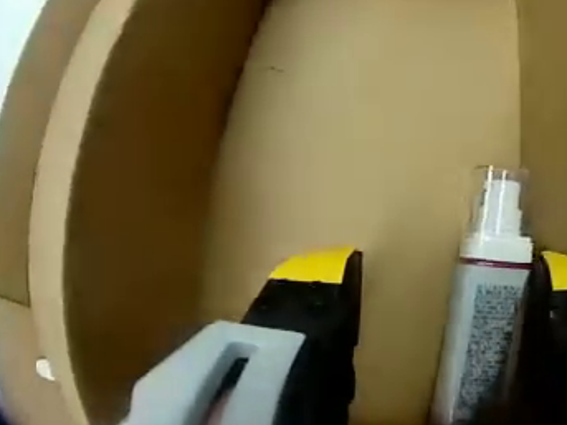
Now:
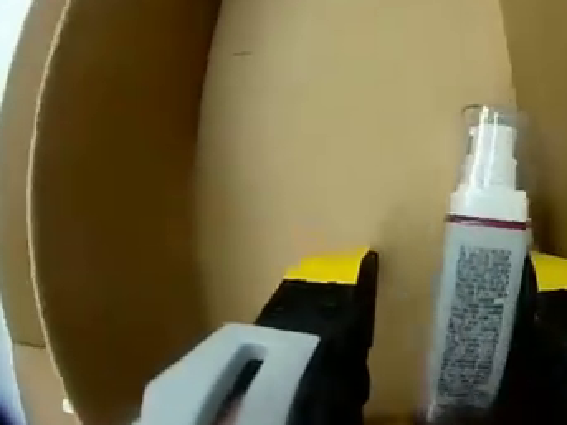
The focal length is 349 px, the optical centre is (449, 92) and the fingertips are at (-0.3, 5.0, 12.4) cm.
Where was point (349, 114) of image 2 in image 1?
[373, 146]
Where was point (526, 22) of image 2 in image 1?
[544, 91]
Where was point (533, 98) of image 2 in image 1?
[533, 155]
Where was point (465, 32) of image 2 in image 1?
[484, 89]
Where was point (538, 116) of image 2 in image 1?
[540, 172]
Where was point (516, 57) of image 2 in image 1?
[526, 120]
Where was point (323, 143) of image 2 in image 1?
[345, 167]
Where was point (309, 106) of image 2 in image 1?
[337, 132]
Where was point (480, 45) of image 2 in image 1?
[495, 102]
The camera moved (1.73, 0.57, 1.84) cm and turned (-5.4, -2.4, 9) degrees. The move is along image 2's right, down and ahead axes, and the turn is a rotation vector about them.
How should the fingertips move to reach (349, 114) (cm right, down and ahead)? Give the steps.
Match in image 1: (373, 146)
Lens distortion: small
Without the rotation = (373, 146) rotated by (5.4, 2.4, -9) degrees = (396, 122)
Parallax in x = 396 - 349 = 47 px
Pixels from centre = 396 - 449 = -53 px
Depth = (focal length · move right - pixels from centre · move ahead) / parallax = (349 · 1.73 - (-53) · 1.84) / 47 = (603.77 - (-97.52)) / 47 = 701.29 / 47 = 14.9 cm
Right of the camera = (x - centre x) · depth / focal length = (349 - 449) · 14.9 / 349 = -4.3 cm
Down from the camera = (y - centre y) · depth / focal length = (114 - 92) · 14.9 / 349 = 0.9 cm
Offset = (right, down, depth) - fingertips = (-4.3, 0.9, 14.9) - (-0.3, 5.0, 12.4) = (-4.0, -4.1, 2.5) cm
Between the fingers? no
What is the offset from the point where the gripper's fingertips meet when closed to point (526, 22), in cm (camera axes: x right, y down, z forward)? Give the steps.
Match in image 1: (544, 91)
Lens distortion: small
Without the rotation = (544, 91) rotated by (5.4, 2.4, -9) degrees = (557, 42)
Parallax in x = 557 - 526 = 31 px
Pixels from centre = 557 - 449 = 108 px
Depth = (focal length · move right - pixels from centre · move ahead) / parallax = (349 · 1.73 - 108 · 1.84) / 31 = (603.77 - 198.72) / 31 = 405.05 / 31 = 13.1 cm
Right of the camera = (x - centre x) · depth / focal length = (526 - 449) · 13.1 / 349 = 2.9 cm
Down from the camera = (y - centre y) · depth / focal length = (22 - 92) · 13.1 / 349 = -2.6 cm
Offset = (right, down, depth) - fingertips = (2.9, -2.6, 13.1) - (-0.3, 5.0, 12.4) = (3.2, -7.6, 0.7) cm
Between the fingers? no
